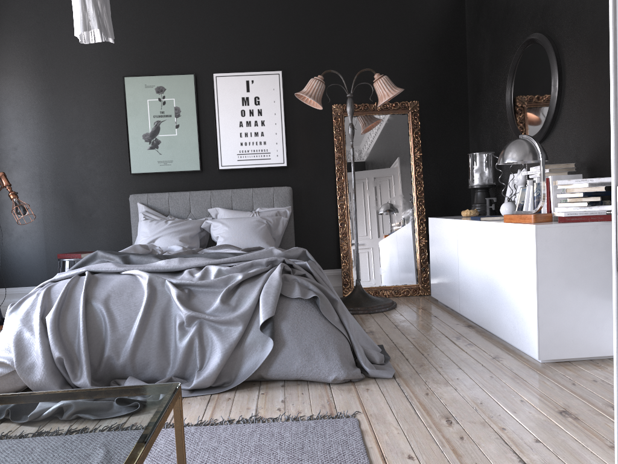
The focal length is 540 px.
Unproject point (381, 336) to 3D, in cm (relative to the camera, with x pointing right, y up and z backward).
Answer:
(58, -75, -427)

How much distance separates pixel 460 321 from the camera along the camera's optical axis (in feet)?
15.4

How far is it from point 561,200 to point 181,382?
2759mm

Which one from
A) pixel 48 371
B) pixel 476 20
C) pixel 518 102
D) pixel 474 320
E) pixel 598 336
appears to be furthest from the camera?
pixel 476 20

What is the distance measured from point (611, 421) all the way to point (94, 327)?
2.85 meters

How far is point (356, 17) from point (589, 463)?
5.19 m

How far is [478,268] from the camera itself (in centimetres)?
425

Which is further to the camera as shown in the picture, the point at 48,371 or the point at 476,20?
the point at 476,20

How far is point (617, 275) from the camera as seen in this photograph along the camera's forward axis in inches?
73.7

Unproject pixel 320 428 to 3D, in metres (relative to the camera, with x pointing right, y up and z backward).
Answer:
(0.06, -0.89, -2.57)

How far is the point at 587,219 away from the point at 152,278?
275 cm

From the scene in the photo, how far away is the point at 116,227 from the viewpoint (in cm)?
603

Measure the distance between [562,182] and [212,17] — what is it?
4.25 m

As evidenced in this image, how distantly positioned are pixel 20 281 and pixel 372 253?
397cm

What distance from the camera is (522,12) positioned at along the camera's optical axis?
4674mm

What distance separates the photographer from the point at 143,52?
5.91 m

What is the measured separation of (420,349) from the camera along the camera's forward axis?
12.6 feet

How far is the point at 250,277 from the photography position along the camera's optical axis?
351 cm

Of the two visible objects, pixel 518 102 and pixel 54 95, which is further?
pixel 54 95

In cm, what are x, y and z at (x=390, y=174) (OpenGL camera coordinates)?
(92, 77, -604)

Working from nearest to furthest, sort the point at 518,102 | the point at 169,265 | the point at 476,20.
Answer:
the point at 169,265 → the point at 518,102 → the point at 476,20

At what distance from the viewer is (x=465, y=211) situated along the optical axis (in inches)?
203
